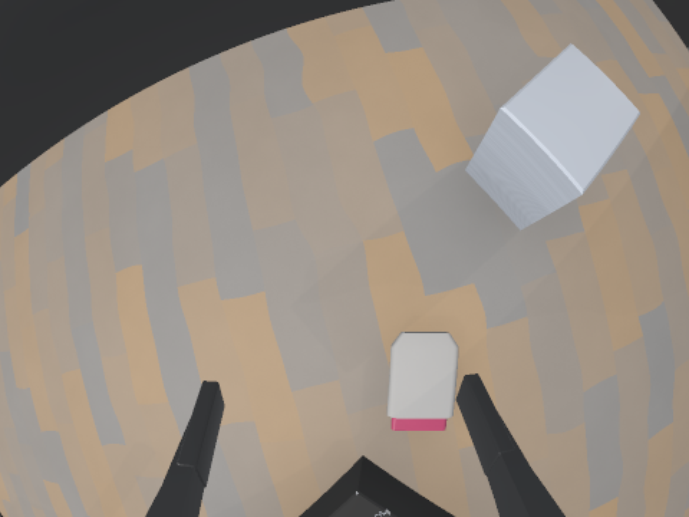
depth check: pixel (32, 138) vs the block seen at (551, 138), which is farther
Use a full sentence. Ranking pixel (32, 138) and the block seen at (551, 138) by depth, the farther comes out as pixel (32, 138).
depth check: the plug seen at (422, 381) vs pixel (307, 231), which is farther
Use a full sentence. Ranking the plug seen at (422, 381) and pixel (307, 231) by depth, the farther comes out as pixel (307, 231).
depth check: pixel (7, 369) vs pixel (536, 175), which is farther
Use a full sentence. Ranking pixel (7, 369) and pixel (536, 175) by depth, the farther comes out as pixel (7, 369).
depth check: pixel (68, 104) vs pixel (435, 273), which is farther
Use a full sentence. Ranking pixel (68, 104) and pixel (435, 273) by depth, the farther comes out as pixel (68, 104).
Depth estimate for pixel (327, 326), please. Answer in inches. Use a full sentence. The distance from the camera to pixel (327, 326) is 6.1 inches.
Judging from the image, how far is the block seen at (551, 138) from the plug seen at (422, 381), in inches? Use a full sentence. The distance separating the block seen at (551, 138) and the plug seen at (422, 381) is roughly 4.1 inches.
Can you measure pixel (307, 231) to pixel (536, 175), in inches? Use a full sentence. Taking depth into account, pixel (307, 231) and pixel (536, 175) are 4.0 inches apart.
